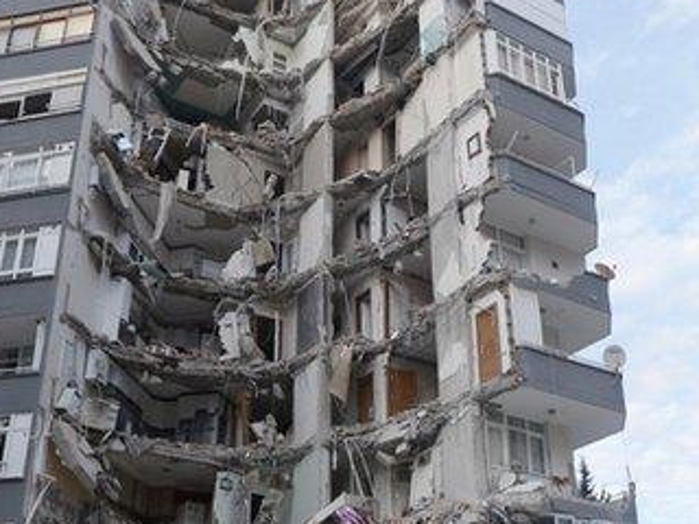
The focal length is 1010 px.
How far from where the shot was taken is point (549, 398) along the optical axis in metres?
23.5

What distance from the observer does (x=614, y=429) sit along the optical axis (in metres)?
24.9

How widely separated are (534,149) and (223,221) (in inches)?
423

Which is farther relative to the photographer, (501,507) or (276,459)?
(276,459)

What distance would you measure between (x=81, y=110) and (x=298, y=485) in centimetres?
1274

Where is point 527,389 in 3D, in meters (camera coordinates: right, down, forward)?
(4.14, 2.99, 23.17)

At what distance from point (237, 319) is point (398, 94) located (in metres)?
8.66

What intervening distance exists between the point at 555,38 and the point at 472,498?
1455 centimetres

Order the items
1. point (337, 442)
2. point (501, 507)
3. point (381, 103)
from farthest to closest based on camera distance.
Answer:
point (381, 103) > point (337, 442) > point (501, 507)

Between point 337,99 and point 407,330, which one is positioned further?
point 337,99

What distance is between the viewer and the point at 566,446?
24900 mm

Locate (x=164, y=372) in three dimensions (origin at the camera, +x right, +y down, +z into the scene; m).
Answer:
(-5.48, 3.31, 29.90)

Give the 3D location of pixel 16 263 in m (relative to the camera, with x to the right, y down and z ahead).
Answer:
(-9.04, 0.06, 27.51)

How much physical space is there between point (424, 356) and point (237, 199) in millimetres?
9448

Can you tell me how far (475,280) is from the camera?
2514cm

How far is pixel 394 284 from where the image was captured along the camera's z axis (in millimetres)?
29550

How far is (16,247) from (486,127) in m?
13.2

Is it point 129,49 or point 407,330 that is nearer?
point 407,330

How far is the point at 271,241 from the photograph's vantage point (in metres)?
33.2

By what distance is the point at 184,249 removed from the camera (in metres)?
34.3

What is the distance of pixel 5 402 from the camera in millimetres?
25355

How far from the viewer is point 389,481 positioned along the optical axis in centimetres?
2620

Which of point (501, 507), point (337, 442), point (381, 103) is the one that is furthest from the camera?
point (381, 103)
